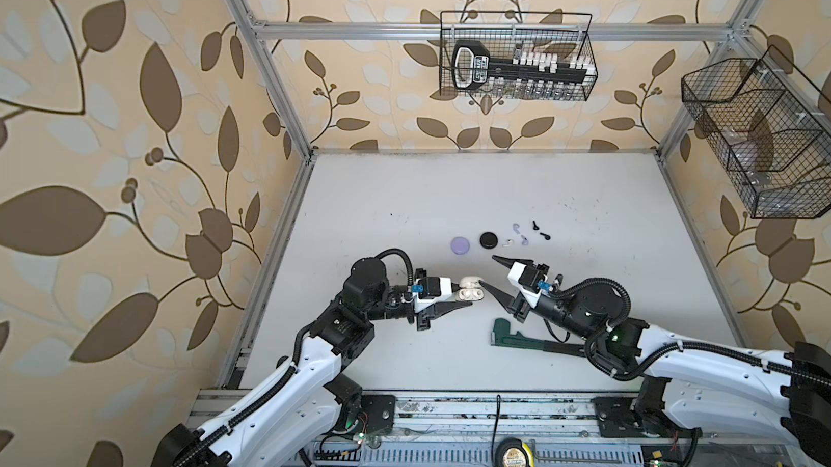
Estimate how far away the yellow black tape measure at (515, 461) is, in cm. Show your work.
Endpoints: (495, 461), (535, 461)
Physical size: about 7.3 cm
Size in pixels = 535 - 495 = 40 px
Focal length: about 380 px
Distance from the camera = focal length * physical size / size in pixels = 380 * 7.3 / 40 = 69.3 cm
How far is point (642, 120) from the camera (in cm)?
117.2
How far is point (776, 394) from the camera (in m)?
0.436
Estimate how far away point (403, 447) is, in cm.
71.8
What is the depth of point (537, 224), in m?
1.043
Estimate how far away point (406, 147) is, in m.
1.254
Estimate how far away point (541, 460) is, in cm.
70.7
